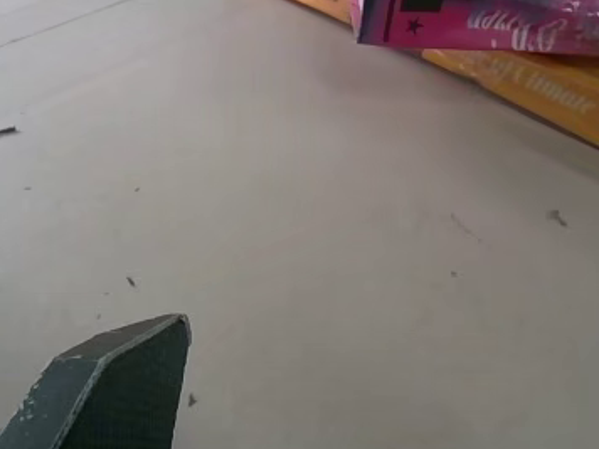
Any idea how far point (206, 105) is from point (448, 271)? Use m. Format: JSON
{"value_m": 0.100}
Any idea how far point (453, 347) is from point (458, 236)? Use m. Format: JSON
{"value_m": 0.043}
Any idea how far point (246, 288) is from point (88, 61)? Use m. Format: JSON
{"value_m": 0.113}
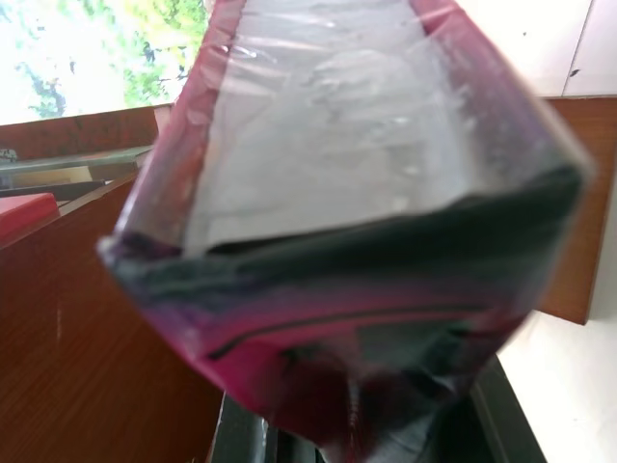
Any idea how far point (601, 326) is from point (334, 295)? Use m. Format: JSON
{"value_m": 0.286}
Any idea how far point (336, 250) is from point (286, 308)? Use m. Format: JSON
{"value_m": 0.010}
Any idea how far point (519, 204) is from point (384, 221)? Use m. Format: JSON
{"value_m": 0.024}
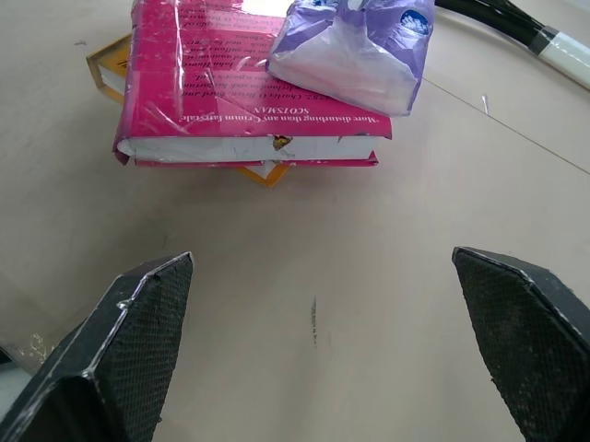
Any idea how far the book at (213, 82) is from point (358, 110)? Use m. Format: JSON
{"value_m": 0.089}
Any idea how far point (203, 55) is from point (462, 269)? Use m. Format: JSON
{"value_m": 0.203}
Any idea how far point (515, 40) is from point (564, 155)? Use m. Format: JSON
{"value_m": 0.191}
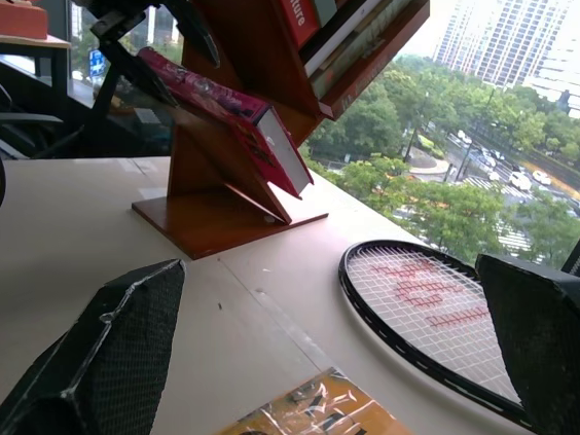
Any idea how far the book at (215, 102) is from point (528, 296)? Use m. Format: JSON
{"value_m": 0.393}
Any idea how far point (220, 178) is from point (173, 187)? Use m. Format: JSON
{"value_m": 0.087}
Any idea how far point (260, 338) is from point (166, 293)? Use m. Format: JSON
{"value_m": 0.330}
